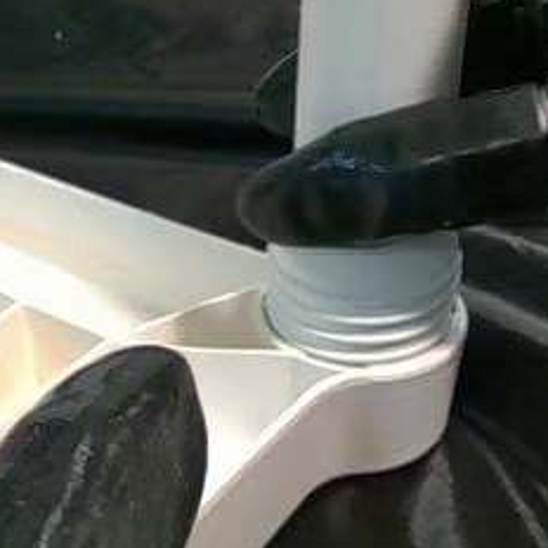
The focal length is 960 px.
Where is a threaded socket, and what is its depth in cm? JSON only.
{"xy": [364, 312], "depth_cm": 21.4}
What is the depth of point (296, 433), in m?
0.20
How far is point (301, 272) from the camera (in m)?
0.21
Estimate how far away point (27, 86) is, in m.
0.38
